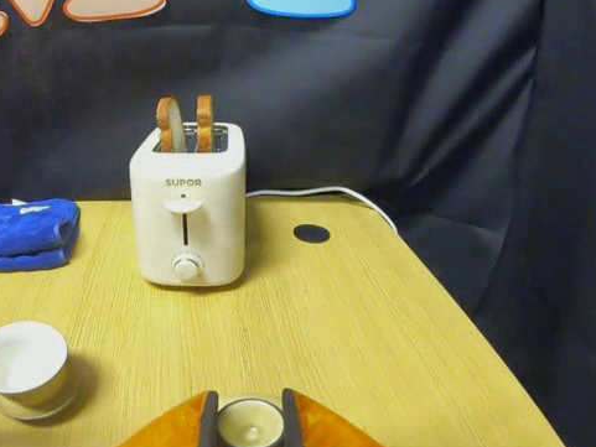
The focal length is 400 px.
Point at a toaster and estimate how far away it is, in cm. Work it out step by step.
Pixel: (186, 185)
Endpoints: (131, 204), (244, 204)
Size in pixels = 244 - 131 = 113 px
True size ≈ 12.4 cm
Depth = focal length · true size / size in pixels = 400 · 12.4 / 113 = 43.9 cm
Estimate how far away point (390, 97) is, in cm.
59.6
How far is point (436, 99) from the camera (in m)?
0.590
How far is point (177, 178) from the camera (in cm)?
40.1
